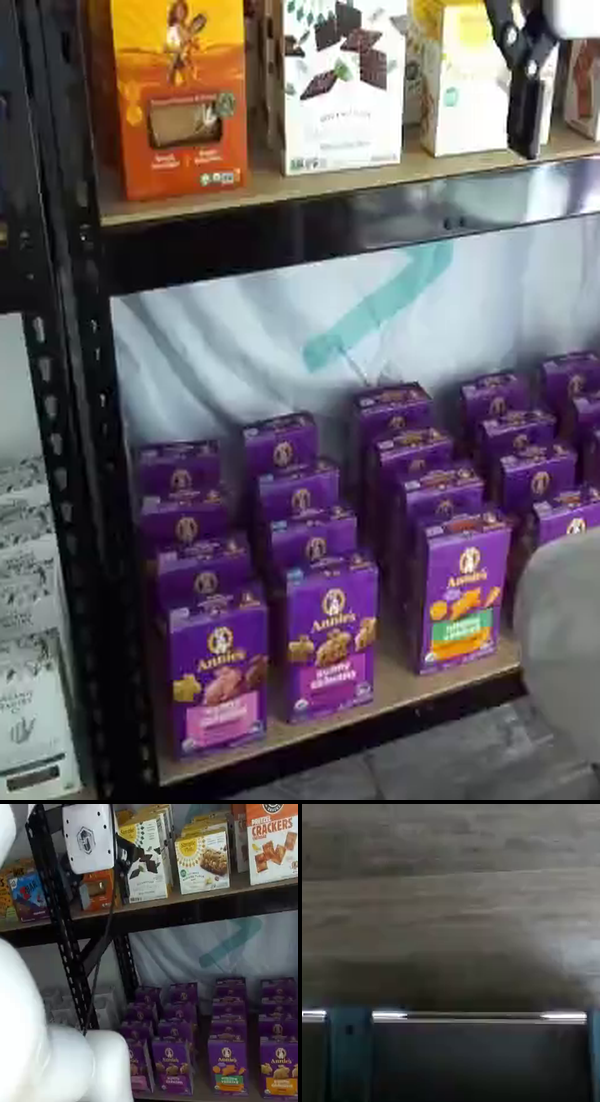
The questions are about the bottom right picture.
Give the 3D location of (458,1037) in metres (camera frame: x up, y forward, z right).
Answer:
(-0.077, 0.658, 0.007)

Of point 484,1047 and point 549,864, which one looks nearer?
point 484,1047

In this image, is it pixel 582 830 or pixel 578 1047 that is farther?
pixel 582 830

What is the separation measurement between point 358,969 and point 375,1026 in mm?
336

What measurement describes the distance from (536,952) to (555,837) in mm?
160

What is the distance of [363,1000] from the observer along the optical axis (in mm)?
989

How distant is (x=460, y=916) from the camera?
0.984 m

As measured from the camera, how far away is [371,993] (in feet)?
3.244

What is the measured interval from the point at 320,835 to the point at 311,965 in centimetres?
18.1

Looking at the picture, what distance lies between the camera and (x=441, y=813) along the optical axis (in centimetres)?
97.9

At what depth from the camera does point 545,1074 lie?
65.9 centimetres

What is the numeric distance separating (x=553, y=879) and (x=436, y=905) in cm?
16.5

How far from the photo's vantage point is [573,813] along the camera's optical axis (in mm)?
980

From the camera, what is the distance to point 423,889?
0.982 metres

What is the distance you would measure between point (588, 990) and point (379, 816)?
37.5 centimetres

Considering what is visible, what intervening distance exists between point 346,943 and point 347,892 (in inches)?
2.79

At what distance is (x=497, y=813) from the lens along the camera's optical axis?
3.213 ft

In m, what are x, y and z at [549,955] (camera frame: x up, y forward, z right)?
(-0.004, 0.987, 0.136)

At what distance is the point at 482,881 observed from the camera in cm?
98.2

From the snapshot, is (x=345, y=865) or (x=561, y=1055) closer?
(x=561, y=1055)

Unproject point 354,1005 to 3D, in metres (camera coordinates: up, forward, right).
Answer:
(-0.073, 0.989, -0.134)
